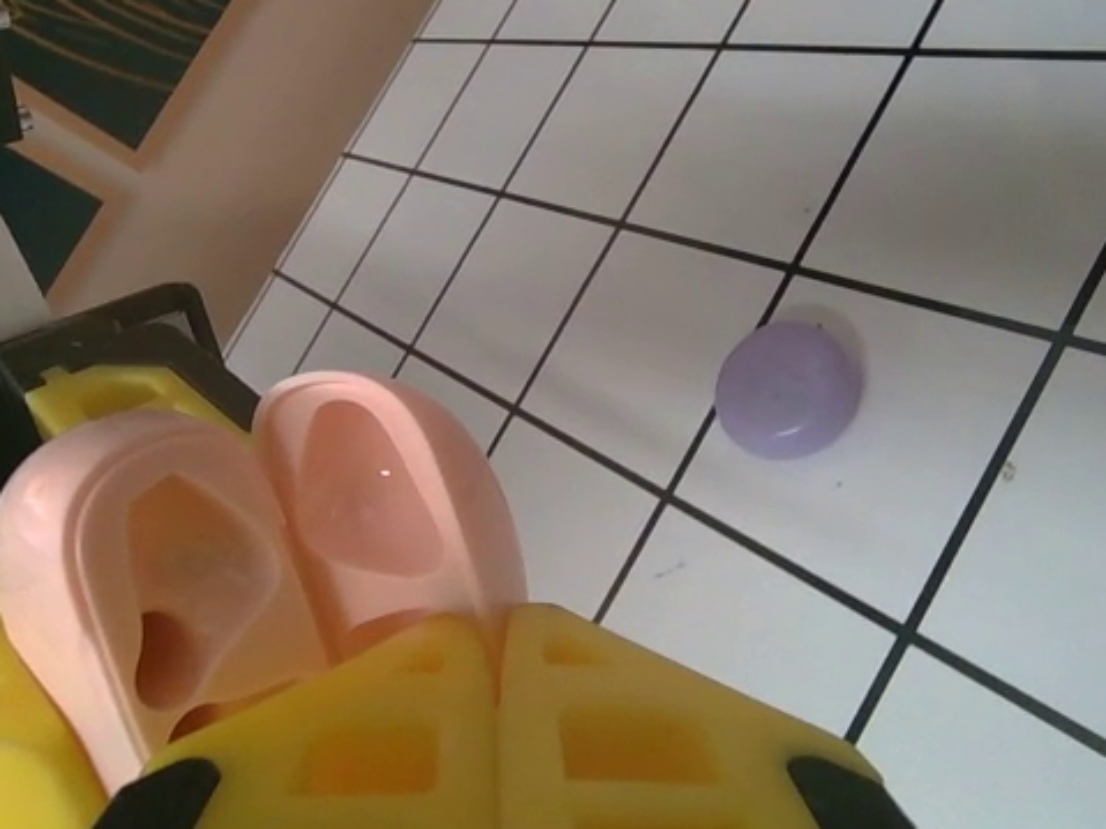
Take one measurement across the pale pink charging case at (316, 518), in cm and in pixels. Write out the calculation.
Physical size ≈ 4.9 cm
Endpoints: (13, 641), (480, 452)
Size in the image = √((480 - 13)² + (641 - 452)²) = 504 px
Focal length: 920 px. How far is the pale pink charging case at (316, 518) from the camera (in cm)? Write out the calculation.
Distance from the camera = focal length · physical size / size in the image = 920 · 4.9 / 504 = 8.9 cm
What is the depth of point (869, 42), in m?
0.375
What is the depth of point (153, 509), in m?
0.083
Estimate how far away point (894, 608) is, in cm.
27.1
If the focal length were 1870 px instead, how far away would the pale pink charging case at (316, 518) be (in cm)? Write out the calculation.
Distance from the camera = focal length · physical size / size in the image = 1870 · 4.9 / 504 = 18.2 cm
